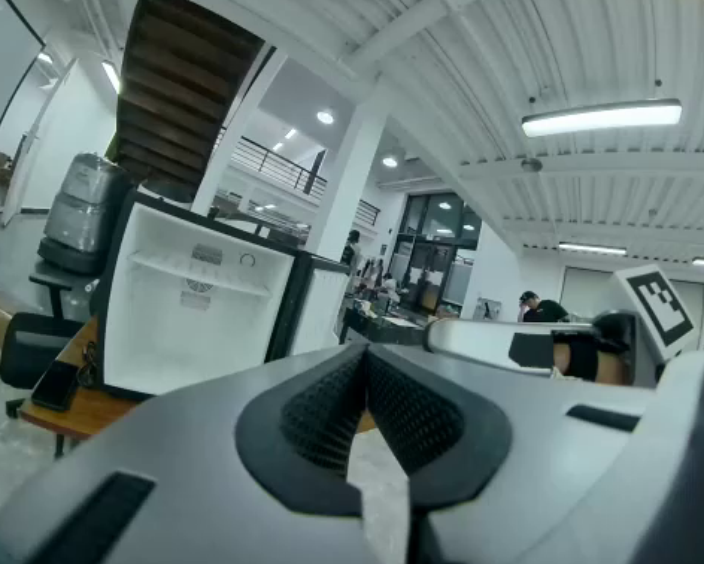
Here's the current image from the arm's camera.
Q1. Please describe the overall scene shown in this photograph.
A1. The photograph shows a bright indoor workspace with white walls, a ribbed white ceiling and a dark staircase at the upper left. A white-lined, box-like unit stands on a wooden surface at the left, while a few people and cluttered tables appear in the background. Dark textured gripper fingers and grey casing occupy the foreground.

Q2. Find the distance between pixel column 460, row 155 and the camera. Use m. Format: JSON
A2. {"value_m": 2.19}

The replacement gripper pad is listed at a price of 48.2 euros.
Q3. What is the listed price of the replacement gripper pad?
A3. The replacement gripper pad is listed at 48.2 euros.

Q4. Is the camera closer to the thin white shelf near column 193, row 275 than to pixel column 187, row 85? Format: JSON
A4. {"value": true}

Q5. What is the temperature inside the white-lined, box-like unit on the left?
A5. The photo cannot show this.

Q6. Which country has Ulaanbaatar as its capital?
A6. Mongolia

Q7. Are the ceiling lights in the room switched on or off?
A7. Switched on

